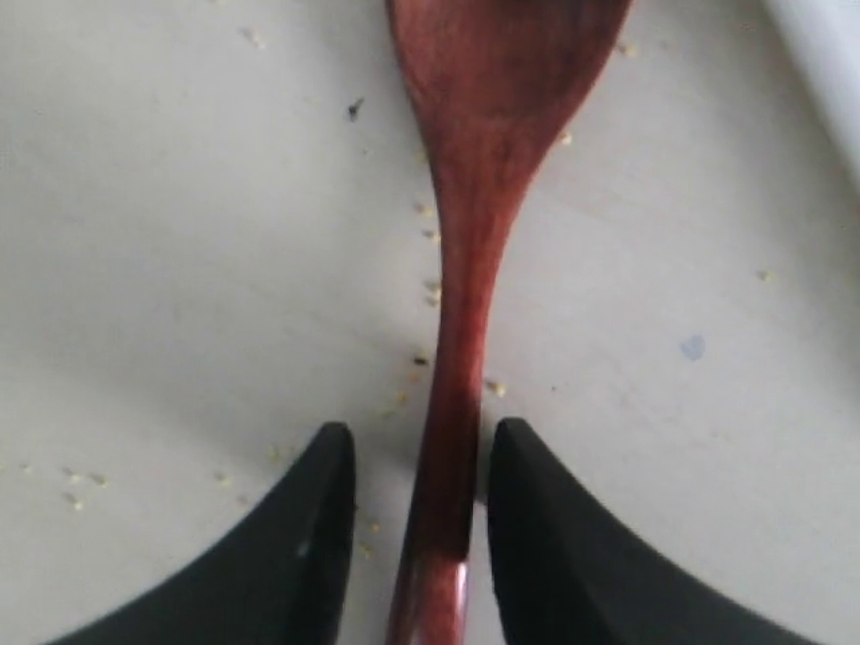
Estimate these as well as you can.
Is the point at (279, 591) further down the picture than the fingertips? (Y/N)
Y

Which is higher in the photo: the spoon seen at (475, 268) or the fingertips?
the spoon seen at (475, 268)

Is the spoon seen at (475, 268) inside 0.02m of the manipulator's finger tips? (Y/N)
N

